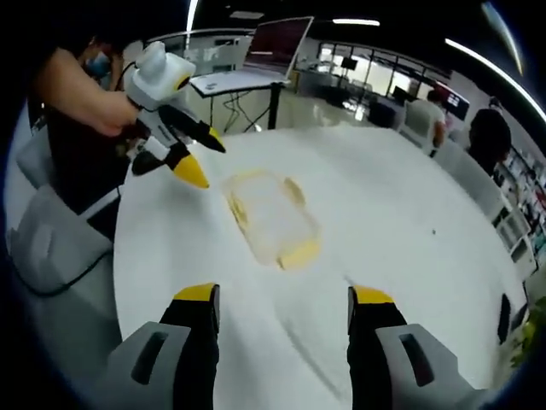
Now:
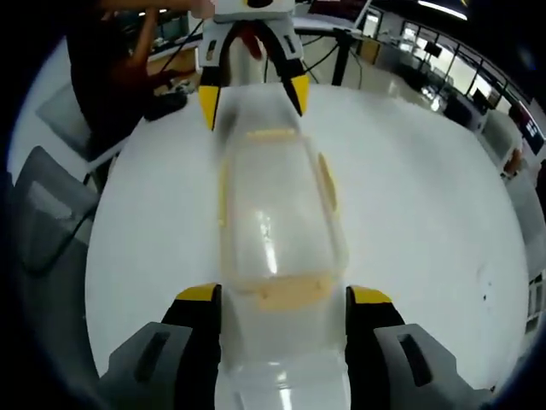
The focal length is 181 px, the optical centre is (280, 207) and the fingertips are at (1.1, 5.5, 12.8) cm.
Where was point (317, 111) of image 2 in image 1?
[266, 153]
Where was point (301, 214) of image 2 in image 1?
[284, 214]
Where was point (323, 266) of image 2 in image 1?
[307, 236]
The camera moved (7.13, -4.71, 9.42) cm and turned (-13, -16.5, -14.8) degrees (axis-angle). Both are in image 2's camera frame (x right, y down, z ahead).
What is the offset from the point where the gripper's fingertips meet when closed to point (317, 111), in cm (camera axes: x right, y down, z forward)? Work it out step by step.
Match in image 1: (266, 153)
Lens distortion: too large to triangulate
Depth ~ 26.6 cm
Right of the camera ~ 6.1 cm
Down from the camera ~ -16.0 cm
Offset = (right, down, depth) - fingertips = (6.1, -16.0, 26.6) - (1.1, 5.5, 12.8) = (5.0, -21.5, 13.8) cm
Would the fingertips close on that exact spot? no
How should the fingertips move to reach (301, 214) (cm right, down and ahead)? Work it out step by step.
Match in image 1: (284, 214)
Lens distortion: small
With the camera's turn undone = (284, 214) rotated by (13, 16.5, 14.8) degrees = (342, 180)
Parallax in x = 342 - 301 = 41 px
Pixels from centre = 342 - 280 = 62 px
Depth = (focal length * move right - pixels from centre * move ahead) / parallax = (181 * 7.13 - 62 * 9.42) / 41 = (1290.53 - 584.04) / 41 = 706.49 / 41 = 17.2 cm
Right of the camera = (x - centre x) * depth / focal length = (301 - 280) * 17.2 / 181 = 2.0 cm
Down from the camera = (y - centre y) * depth / focal length = (214 - 207) * 17.2 / 181 = 0.7 cm
Offset = (right, down, depth) - fingertips = (2.0, 0.7, 17.2) - (1.1, 5.5, 12.8) = (0.9, -4.8, 4.4) cm
Would the fingertips close on that exact spot? no
